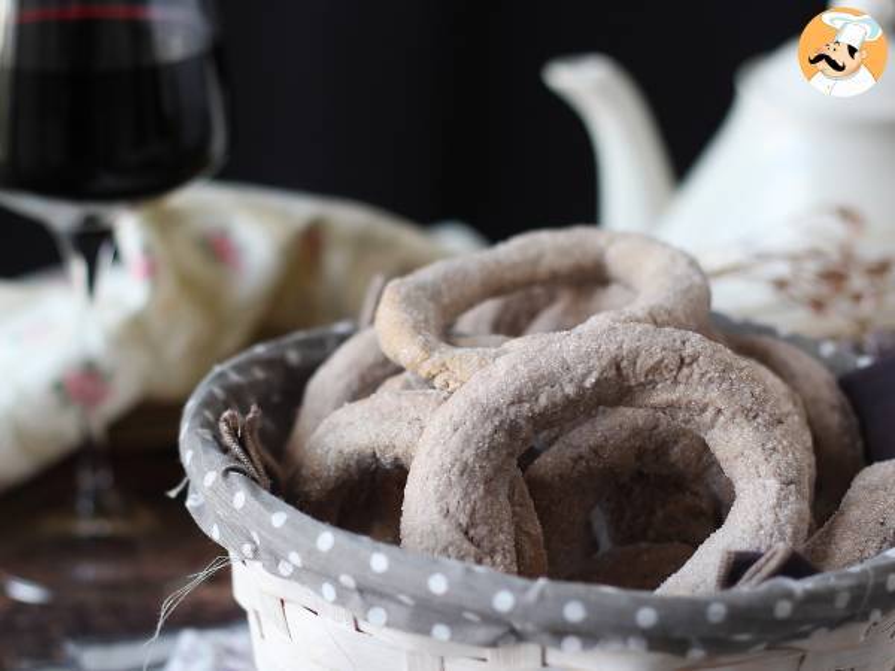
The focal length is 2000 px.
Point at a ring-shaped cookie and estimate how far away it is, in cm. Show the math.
Pixel: (592, 383)
Endpoints: (416, 452), (807, 428)
Apparent size = √((807 − 416)² + (452 − 428)²) = 392 px
Real size ≈ 7.8 cm
Depth = focal length × real size ÷ apparent size = 2000 × 7.8 ÷ 392 = 39.8 cm
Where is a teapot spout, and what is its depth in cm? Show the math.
Pixel: (616, 139)
Endpoints: (581, 55), (652, 227)
Apparent size = √((652 − 581)² + (227 − 55)²) = 186 px
Real size ≈ 6.3 cm
Depth = focal length × real size ÷ apparent size = 2000 × 6.3 ÷ 186 = 67.7 cm
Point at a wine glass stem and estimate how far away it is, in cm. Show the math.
Pixel: (90, 343)
Endpoints: (87, 218), (96, 534)
Apparent size = √((96 − 87)² + (534 − 218)²) = 316 px
Real size ≈ 9.9 cm
Depth = focal length × real size ÷ apparent size = 2000 × 9.9 ÷ 316 = 62.7 cm
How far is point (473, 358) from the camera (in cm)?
41.1
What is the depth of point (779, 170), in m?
0.607
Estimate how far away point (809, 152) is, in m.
0.601
